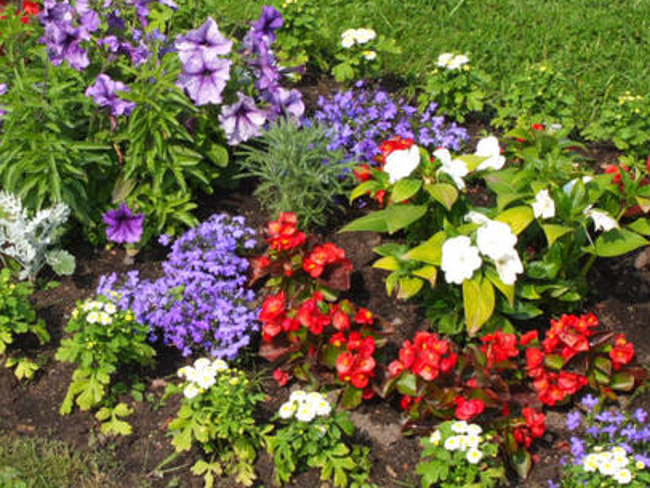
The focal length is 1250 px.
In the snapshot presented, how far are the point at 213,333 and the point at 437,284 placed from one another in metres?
0.66

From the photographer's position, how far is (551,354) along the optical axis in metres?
3.45

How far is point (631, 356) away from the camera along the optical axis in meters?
3.45

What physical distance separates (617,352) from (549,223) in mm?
401

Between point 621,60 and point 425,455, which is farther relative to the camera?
point 621,60

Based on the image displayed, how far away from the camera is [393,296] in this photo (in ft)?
12.4

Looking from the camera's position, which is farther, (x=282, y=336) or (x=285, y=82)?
(x=285, y=82)

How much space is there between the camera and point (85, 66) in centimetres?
388

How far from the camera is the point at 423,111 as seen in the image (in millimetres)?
4465

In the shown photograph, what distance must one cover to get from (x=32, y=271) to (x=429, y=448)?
1348 millimetres

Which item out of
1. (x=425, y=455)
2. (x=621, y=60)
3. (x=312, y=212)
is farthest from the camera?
(x=621, y=60)

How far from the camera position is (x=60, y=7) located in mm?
3987

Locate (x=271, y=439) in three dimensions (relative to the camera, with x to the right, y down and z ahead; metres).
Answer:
(-0.14, 0.51, 3.29)

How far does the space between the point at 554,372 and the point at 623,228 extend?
52 centimetres

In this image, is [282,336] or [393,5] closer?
[282,336]

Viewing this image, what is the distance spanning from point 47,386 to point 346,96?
4.89 ft

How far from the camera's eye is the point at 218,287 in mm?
3618

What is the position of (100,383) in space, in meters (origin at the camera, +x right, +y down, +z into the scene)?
(-0.62, 0.39, 3.42)

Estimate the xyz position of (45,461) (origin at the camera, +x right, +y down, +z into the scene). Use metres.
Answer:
(-0.75, 0.58, 3.30)

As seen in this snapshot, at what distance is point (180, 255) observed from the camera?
3.72m

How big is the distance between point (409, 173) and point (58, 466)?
1289 millimetres

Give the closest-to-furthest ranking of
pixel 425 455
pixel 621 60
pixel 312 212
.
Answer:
pixel 425 455
pixel 312 212
pixel 621 60

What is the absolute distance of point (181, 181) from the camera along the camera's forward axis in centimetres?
382
